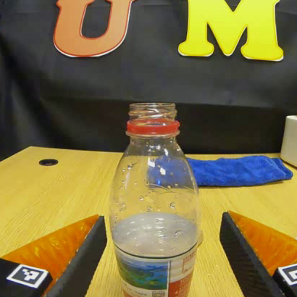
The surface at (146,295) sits 13.2 centimeters from the camera.
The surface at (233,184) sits 45.6 centimeters from the camera.
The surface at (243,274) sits 9.7 centimeters from the camera.
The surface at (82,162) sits 56.6 centimeters from the camera.
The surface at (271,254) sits 9.3 centimeters from the camera.
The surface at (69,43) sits 60.3 centimeters from the camera.
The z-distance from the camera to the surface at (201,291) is 18.7 centimeters.
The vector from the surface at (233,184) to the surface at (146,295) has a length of 37.1 centimeters.
